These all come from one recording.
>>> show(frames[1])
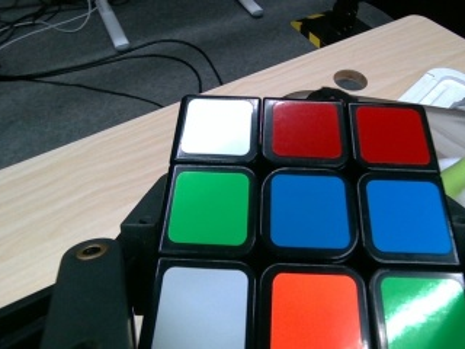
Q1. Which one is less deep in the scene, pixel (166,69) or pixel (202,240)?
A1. Pixel (202,240).

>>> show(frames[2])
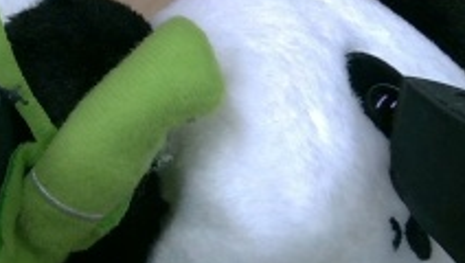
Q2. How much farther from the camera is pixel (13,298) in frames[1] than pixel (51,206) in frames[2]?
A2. 215mm.

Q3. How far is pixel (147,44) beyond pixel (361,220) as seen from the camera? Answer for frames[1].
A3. 1564mm.

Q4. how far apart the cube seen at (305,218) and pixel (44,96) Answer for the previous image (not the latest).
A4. 1609mm.

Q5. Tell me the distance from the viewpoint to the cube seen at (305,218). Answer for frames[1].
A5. 70mm.

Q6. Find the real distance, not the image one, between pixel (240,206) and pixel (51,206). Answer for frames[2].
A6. 35mm.

